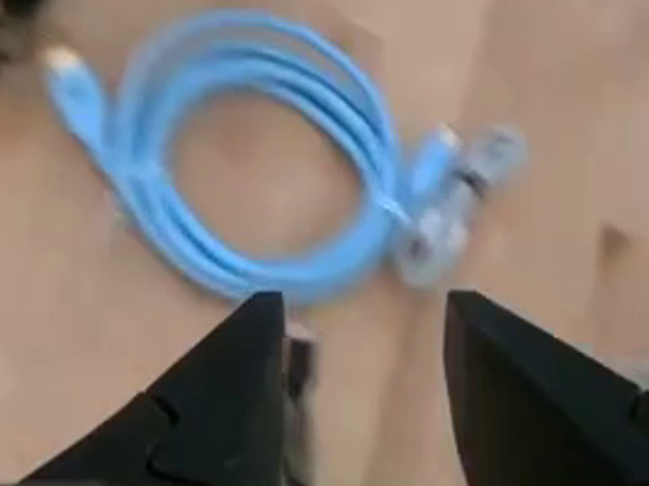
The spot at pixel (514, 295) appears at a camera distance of 38.9 cm.
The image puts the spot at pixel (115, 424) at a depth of 6.9 cm.
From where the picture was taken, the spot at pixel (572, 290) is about 40.3 cm away.
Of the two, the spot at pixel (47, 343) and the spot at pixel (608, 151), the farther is the spot at pixel (608, 151).
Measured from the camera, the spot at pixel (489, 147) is 40.0 cm away.
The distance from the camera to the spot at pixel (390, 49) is 41.4 cm.
